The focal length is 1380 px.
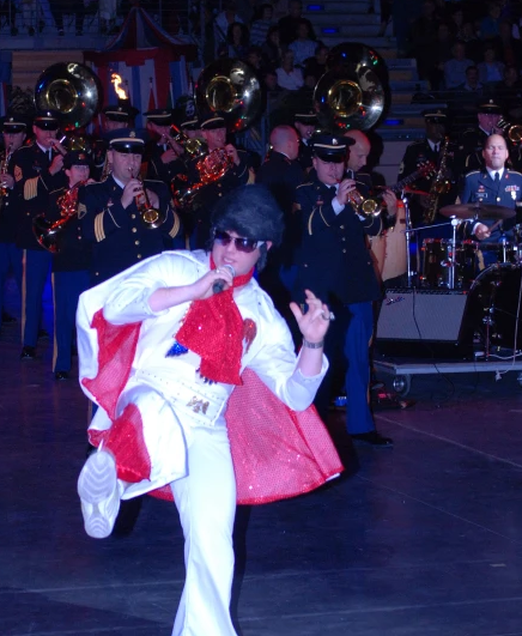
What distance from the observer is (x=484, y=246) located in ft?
36.9

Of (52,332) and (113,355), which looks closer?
(113,355)

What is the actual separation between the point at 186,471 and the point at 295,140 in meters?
6.79

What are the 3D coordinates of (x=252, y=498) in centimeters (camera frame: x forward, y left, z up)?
(506, 3, -66)

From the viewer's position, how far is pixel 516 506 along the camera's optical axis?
739 centimetres

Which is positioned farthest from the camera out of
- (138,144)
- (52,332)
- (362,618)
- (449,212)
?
(52,332)

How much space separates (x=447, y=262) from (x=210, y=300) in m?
6.67

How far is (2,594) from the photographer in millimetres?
5862

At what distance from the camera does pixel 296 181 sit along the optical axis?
431 inches

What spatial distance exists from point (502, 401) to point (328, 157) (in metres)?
2.89

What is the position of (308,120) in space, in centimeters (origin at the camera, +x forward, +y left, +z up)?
(1277, -44, 183)

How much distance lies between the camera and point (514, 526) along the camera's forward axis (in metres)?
7.00

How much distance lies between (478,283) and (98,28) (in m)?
9.02

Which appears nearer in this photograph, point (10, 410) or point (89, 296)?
point (89, 296)

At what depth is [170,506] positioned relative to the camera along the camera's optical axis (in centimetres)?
747

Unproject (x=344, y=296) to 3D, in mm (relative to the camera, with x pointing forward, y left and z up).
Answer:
(8565, -515, 134)

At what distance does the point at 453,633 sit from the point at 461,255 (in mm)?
6166

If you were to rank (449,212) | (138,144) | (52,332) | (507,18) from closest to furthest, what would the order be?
1. (138,144)
2. (449,212)
3. (52,332)
4. (507,18)

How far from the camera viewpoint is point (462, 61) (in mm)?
19062

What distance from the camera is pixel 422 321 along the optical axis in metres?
10.8

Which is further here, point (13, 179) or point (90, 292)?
point (13, 179)

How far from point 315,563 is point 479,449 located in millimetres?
2622

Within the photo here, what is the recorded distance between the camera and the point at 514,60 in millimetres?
19325
